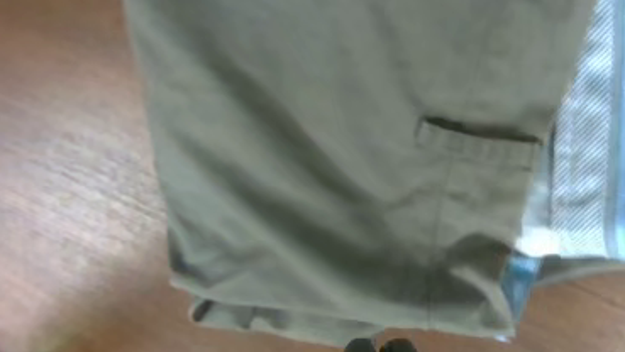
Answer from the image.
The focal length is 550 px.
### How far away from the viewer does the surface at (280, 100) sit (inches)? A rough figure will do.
11 inches

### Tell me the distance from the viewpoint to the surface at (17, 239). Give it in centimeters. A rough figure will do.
41 centimeters

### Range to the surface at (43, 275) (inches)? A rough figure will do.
16 inches

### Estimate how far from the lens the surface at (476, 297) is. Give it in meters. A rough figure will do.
0.24 meters

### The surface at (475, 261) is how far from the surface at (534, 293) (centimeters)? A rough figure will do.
4 centimeters

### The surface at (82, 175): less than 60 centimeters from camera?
Yes

